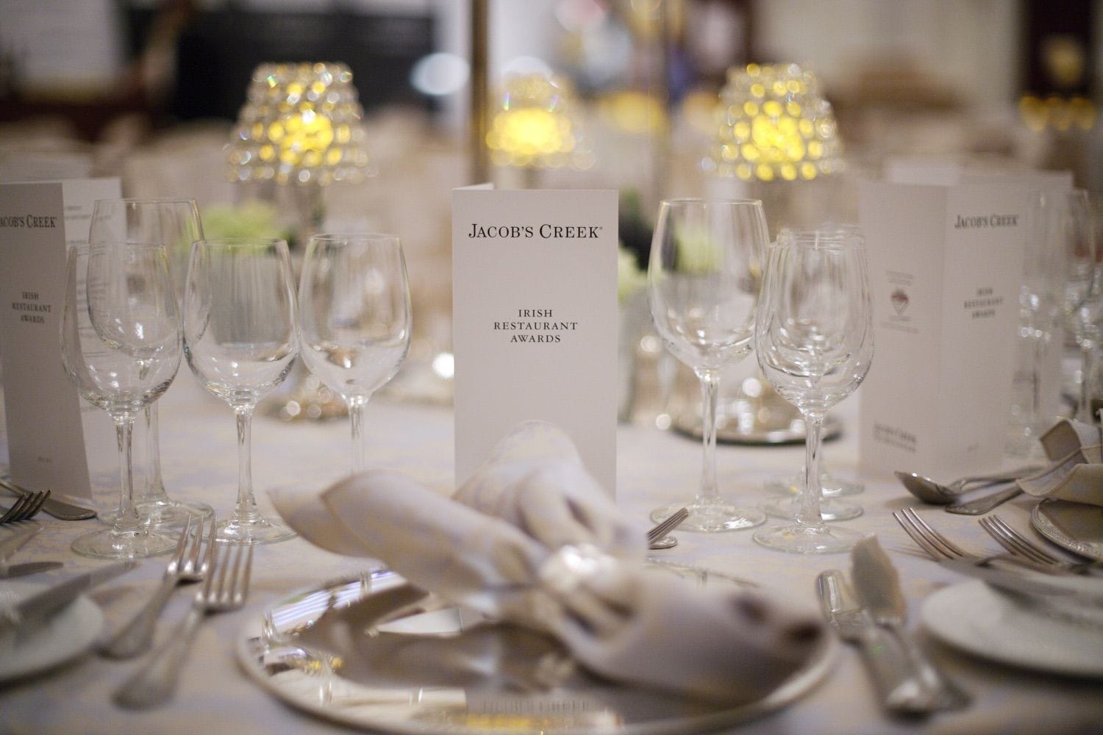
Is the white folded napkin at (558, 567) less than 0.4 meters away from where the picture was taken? no
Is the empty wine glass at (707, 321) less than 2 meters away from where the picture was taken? yes
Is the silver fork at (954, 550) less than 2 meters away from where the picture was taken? yes
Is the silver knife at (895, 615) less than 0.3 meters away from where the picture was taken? no
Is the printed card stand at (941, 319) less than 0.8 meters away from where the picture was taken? no
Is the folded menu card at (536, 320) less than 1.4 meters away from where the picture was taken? yes
